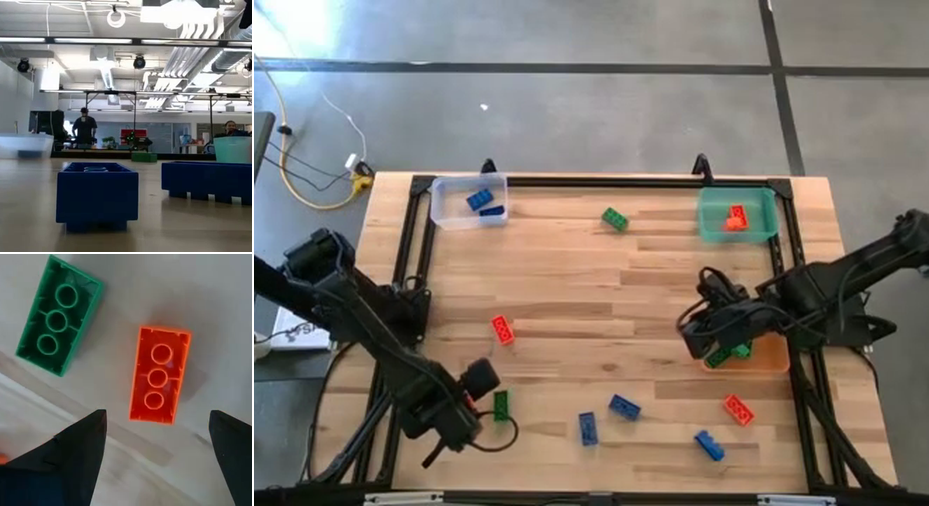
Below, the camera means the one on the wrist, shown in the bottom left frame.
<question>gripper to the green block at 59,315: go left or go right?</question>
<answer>Measured against the claw, the green block at 59,315 lies left.</answer>
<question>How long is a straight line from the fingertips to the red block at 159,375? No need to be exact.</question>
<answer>The red block at 159,375 is located 0.05 m from the end effector's fingertips.</answer>
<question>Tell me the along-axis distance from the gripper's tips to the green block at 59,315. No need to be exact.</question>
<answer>Projected onto the approach axis, the distance from the fingertips to the green block at 59,315 comes to 0.05 m.</answer>
